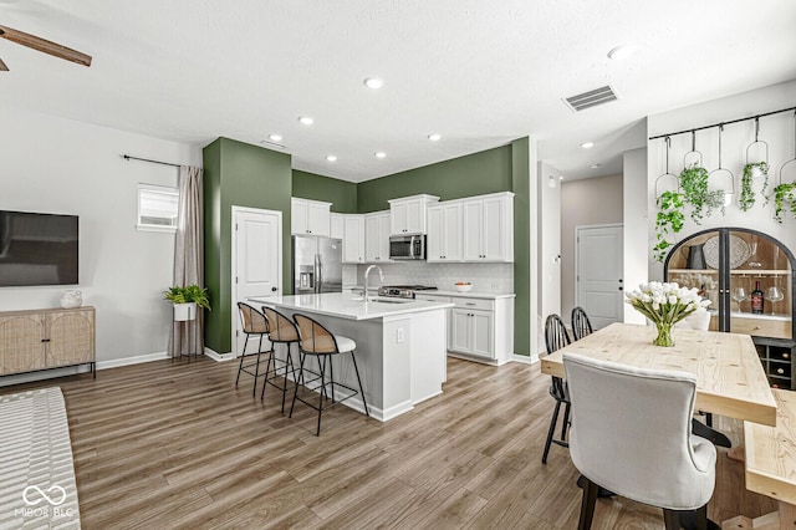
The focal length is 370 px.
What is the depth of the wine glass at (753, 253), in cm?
363.9
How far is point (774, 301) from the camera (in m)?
3.52
